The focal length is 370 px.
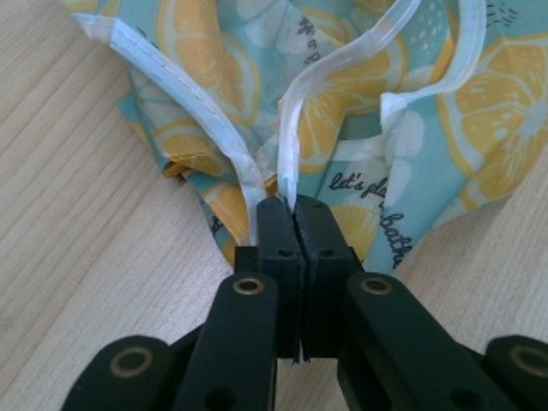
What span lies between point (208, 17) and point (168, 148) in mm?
45

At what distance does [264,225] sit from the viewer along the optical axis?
0.298 ft

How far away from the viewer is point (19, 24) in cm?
16.6

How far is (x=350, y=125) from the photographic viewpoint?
13.6 cm

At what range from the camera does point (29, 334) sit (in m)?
0.12

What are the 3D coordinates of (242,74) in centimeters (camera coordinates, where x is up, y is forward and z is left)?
(4.9, 13.8, 1.2)

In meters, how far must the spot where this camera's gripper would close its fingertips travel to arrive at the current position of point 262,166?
0.02

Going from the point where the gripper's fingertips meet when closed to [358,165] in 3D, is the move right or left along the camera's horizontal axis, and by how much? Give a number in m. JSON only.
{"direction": "right", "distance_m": 0.025}

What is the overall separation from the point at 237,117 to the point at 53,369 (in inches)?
4.12

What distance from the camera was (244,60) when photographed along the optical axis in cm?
14.1

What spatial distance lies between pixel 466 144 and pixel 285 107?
0.06 metres

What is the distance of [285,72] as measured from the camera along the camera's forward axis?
0.467 ft

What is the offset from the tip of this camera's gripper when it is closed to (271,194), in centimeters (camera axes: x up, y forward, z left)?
(1.1, 0.3, 0.3)

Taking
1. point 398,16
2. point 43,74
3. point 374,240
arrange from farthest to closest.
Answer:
point 43,74 → point 398,16 → point 374,240

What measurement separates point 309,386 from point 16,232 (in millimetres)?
120

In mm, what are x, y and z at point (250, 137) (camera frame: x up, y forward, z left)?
(23, 125, 8)

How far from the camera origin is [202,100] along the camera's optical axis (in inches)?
4.25

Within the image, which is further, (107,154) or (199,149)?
(107,154)

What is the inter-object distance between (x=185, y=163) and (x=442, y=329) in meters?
0.09

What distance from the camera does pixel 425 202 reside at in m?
0.11

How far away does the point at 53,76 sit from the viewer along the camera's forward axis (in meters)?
0.16

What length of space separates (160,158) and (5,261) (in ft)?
0.23

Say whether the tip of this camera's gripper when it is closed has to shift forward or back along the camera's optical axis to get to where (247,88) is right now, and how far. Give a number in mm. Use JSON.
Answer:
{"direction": "forward", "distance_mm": 22}

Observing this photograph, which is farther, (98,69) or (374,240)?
(98,69)

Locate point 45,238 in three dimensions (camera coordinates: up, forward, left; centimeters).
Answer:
(-1.3, 13.4, 8.6)

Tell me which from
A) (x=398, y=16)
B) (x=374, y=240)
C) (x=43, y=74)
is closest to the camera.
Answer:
(x=374, y=240)
